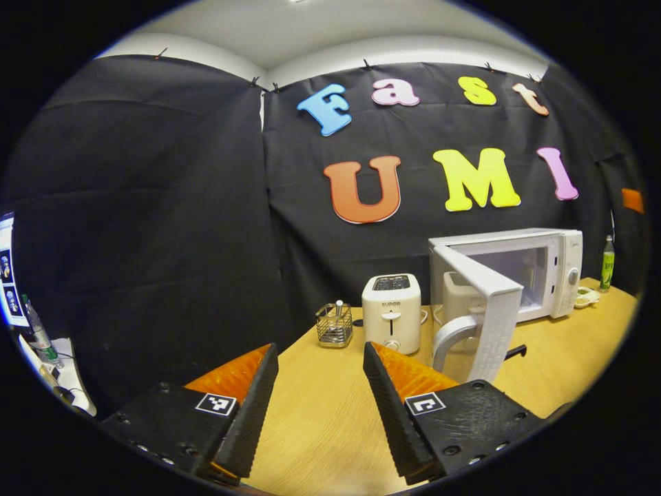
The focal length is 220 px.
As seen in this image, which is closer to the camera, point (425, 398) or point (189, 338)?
point (425, 398)

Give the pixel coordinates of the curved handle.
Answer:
(447,339)

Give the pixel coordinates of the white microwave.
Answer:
[546,265]

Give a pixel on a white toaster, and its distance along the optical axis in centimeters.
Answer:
[391, 311], 38.9 centimeters

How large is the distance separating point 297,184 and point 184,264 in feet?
1.94

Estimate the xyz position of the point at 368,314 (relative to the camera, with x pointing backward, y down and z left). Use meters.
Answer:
(-0.413, 0.149, -0.075)

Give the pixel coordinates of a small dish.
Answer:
[585, 297]

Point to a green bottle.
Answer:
(607, 265)

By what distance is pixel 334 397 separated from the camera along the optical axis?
0.28 metres

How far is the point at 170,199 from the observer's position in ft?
1.92

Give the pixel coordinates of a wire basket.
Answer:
[334, 324]

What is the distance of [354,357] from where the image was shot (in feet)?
1.35

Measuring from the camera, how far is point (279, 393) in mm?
299

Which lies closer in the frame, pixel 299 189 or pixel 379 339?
pixel 379 339

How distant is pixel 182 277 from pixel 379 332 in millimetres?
630

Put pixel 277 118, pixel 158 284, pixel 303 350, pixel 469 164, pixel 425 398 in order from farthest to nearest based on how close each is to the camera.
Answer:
1. pixel 277 118
2. pixel 469 164
3. pixel 158 284
4. pixel 303 350
5. pixel 425 398

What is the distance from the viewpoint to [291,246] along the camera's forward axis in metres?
0.94

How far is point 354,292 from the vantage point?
867 millimetres

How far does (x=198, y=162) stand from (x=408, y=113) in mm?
900

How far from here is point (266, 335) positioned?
2.770ft

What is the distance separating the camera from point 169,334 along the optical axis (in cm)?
53.0

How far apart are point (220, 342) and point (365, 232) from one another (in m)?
0.73

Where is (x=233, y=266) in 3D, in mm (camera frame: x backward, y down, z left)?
(-770, 80, 367)
